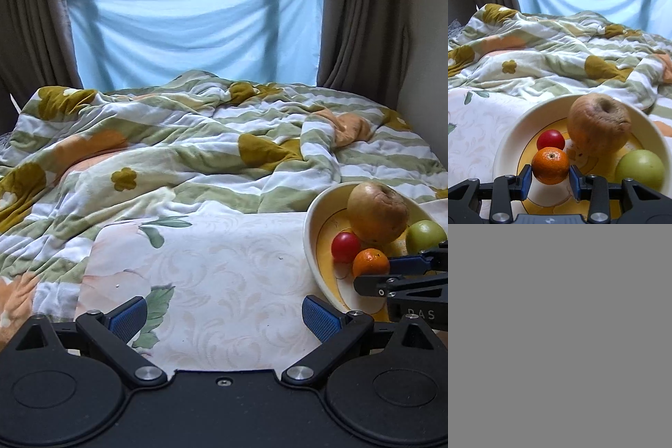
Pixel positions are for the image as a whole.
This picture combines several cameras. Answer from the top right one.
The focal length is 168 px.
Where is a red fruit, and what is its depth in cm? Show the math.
Pixel: (550, 140)
Opposite edges: (537, 140), (564, 139)
Apparent size = sqrt((564 - 537)^2 + (140 - 139)^2) = 27 px
True size ≈ 3.1 cm
Depth = focal length * true size / apparent size = 168 * 3.1 / 27 = 19.3 cm
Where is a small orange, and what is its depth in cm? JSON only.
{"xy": [550, 165], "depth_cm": 13.0}
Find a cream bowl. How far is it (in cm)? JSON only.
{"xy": [511, 134], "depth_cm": 19.1}
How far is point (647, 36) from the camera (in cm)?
70.3
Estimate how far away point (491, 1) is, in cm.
102.1
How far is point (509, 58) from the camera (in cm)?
62.3
